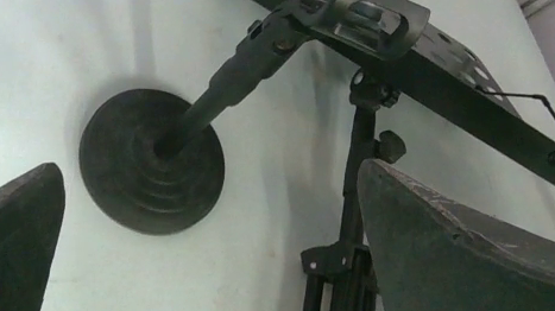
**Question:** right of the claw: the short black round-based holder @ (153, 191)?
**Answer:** no

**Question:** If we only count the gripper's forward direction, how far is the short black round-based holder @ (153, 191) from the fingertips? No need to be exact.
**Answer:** 10 centimeters

